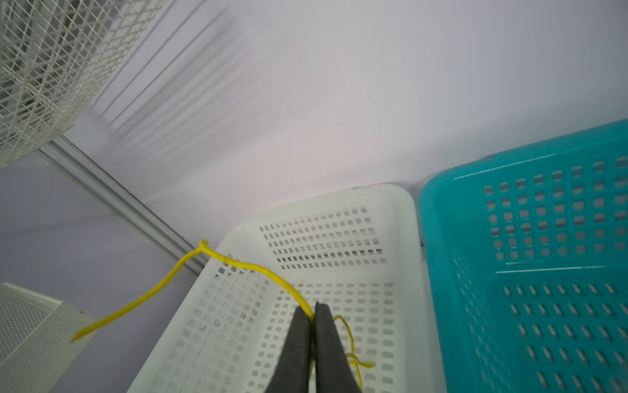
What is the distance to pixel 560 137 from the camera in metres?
0.16

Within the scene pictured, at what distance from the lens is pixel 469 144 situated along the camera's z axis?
198 millimetres

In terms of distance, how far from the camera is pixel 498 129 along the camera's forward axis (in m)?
0.18

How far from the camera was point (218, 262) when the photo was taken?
0.30 m

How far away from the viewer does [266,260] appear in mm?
342

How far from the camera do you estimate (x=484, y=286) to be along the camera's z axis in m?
0.20

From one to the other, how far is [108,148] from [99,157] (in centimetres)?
4.2

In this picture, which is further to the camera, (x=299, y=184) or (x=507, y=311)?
(x=299, y=184)

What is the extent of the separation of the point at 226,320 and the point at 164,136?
0.24 metres

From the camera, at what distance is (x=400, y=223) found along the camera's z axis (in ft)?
0.61

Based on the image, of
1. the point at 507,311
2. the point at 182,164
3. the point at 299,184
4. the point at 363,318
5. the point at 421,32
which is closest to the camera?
the point at 421,32

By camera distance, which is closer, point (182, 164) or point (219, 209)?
point (182, 164)

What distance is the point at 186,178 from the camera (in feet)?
1.12

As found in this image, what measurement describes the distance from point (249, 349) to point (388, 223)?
23.1cm

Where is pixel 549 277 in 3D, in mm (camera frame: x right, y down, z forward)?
(206, 70, 189)

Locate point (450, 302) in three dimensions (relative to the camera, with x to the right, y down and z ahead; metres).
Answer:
(0.080, 0.060, 0.126)

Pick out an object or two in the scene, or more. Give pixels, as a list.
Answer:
- yellow cable [238, 262]

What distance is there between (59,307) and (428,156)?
39.7 centimetres
